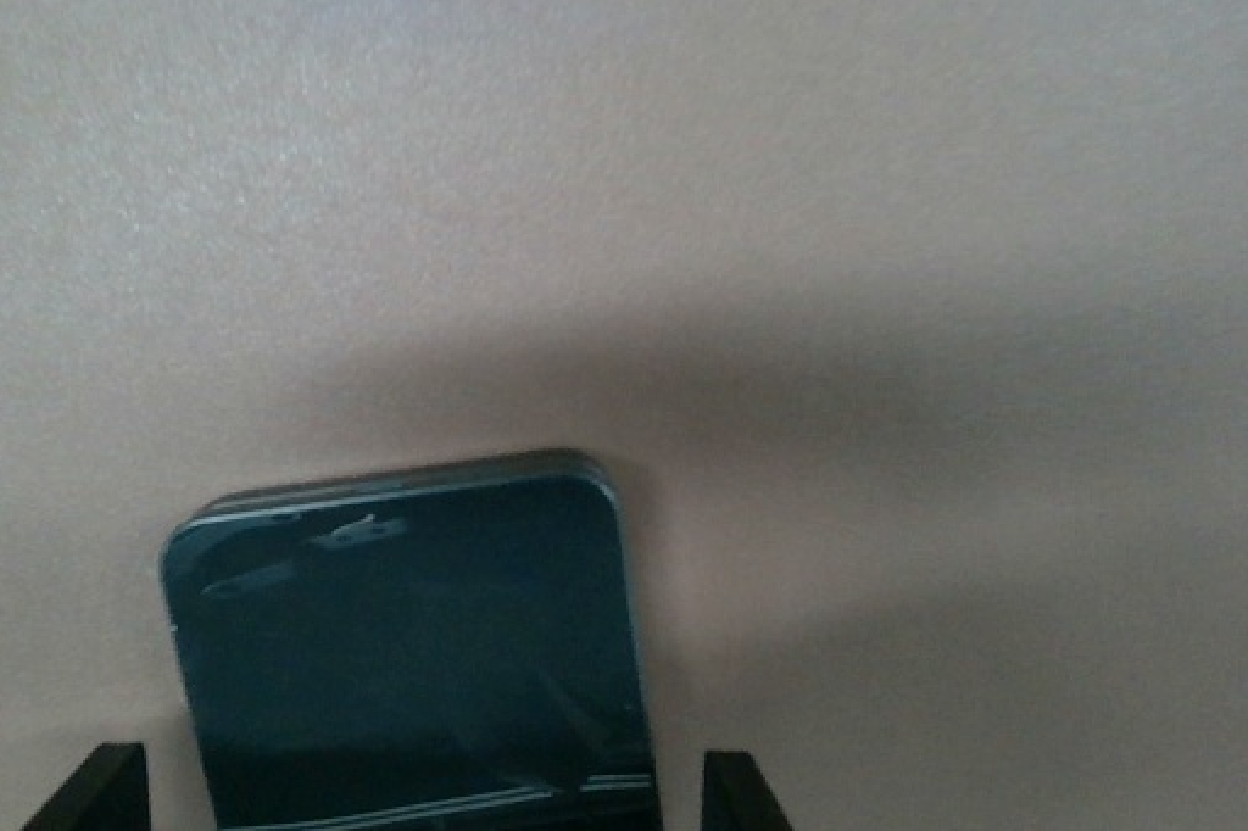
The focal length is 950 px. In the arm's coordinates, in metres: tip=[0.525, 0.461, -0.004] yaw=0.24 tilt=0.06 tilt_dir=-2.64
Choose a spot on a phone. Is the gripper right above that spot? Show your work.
Phone: at (410, 671)
Spot straight below the gripper: (433, 773)
Offset right in the image ~ -0.002 m
Offset up in the image ~ 0.022 m
Image right, in the arm's axes = (cos(yaw), sin(yaw)) = (cos(0.24), sin(0.24)) = (0.971, 0.238)
Image up, in the arm's axes = (-sin(yaw), cos(yaw)) = (-0.238, 0.971)
Move = offset right * image right + offset up * image up = -0.002 * (0.971, 0.238) + 0.022 * (-0.238, 0.971) = (-0.007, 0.021) m
Target = tip + move = (0.525, 0.461) + (-0.007, 0.021) = (0.518, 0.482) m
Length of the move = sqrt((-0.007)**2 + 0.021**2) = 0.022 m
Lined up (within 0.02 m)? 0.022 >= 0.02, so no
